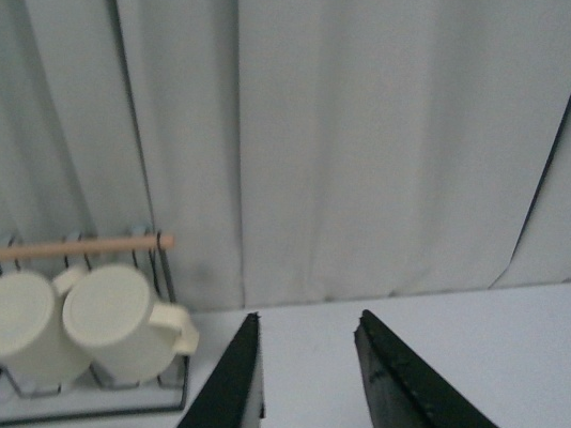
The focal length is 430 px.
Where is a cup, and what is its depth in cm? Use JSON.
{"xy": [117, 318], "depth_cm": 34.9}
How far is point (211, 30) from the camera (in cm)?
36.0
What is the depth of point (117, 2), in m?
0.338
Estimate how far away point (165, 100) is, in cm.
38.4
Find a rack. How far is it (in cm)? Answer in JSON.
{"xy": [2, 403], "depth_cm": 45.8}
